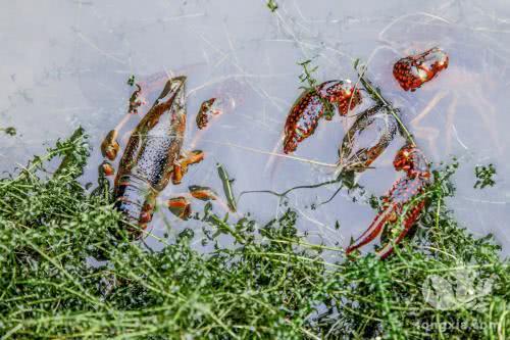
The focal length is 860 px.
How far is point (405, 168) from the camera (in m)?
0.384
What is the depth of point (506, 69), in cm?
39.2
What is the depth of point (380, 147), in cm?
38.8
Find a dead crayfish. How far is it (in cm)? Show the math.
Position in the image: (155, 158)
Edges: (139, 226), (175, 77)
Size in pixels = sqrt((175 - 139)**2 + (226 - 77)**2) = 153 px
Physical size ~ 7.0 cm
Depth = focal length * physical size / size in pixels = 860 * 7.0 / 153 = 39.3 cm
